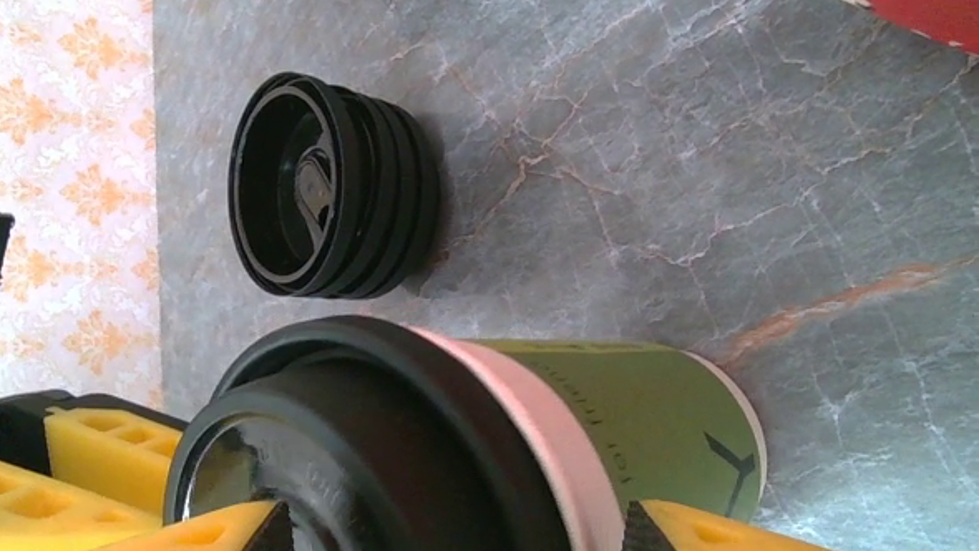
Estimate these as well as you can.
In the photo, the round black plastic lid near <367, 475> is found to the left of the gripper.
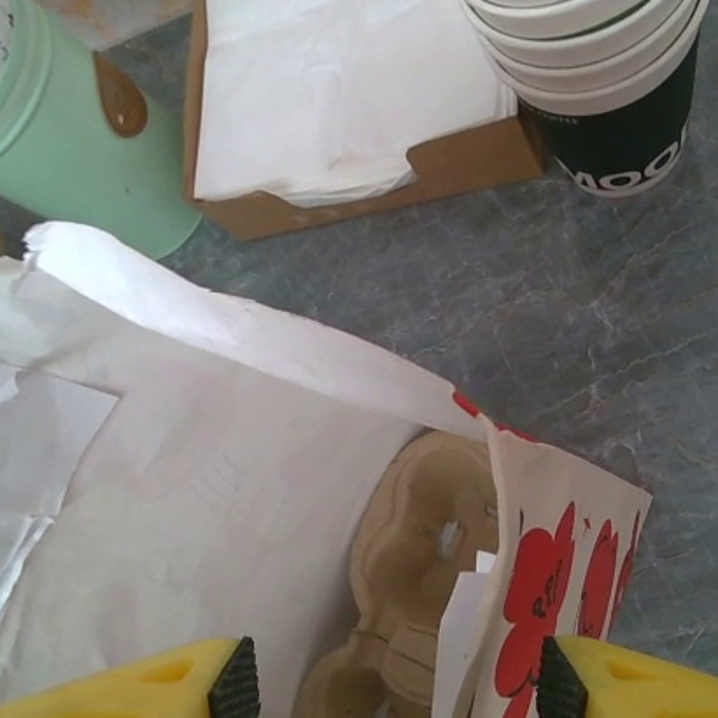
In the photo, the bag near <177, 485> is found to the left of the gripper.
